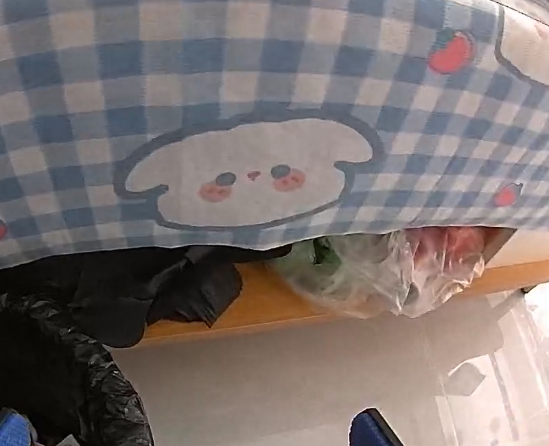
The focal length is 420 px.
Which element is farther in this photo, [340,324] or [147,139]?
[340,324]

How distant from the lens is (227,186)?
8.13 inches

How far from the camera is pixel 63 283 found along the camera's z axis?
30.5cm

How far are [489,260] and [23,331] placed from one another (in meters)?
0.464

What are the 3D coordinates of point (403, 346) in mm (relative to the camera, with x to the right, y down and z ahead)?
(189, 167, 569)

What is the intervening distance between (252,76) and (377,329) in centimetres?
48.8

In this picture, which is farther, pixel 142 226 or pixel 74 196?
pixel 142 226

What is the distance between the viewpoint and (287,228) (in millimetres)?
248

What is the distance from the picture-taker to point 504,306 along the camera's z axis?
2.169 ft

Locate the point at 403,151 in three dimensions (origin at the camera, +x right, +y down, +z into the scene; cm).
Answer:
(6.9, -3.9, 21.5)

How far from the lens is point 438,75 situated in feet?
0.585

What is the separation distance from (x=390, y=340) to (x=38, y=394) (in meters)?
0.457

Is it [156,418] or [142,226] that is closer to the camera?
[142,226]

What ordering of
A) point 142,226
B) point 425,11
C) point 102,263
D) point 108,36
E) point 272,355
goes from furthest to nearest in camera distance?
point 272,355
point 102,263
point 142,226
point 425,11
point 108,36

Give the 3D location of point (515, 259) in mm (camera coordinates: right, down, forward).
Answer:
(302, 31, 466)

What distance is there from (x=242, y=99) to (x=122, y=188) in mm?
71

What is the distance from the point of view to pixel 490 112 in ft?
0.666

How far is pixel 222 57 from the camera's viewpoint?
5.88 inches

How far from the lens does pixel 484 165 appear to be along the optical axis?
23.9cm

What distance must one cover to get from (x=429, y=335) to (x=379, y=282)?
0.315 meters

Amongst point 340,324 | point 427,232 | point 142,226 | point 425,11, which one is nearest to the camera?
point 425,11

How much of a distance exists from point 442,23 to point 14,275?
0.302 meters

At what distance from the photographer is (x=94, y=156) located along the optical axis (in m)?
0.169
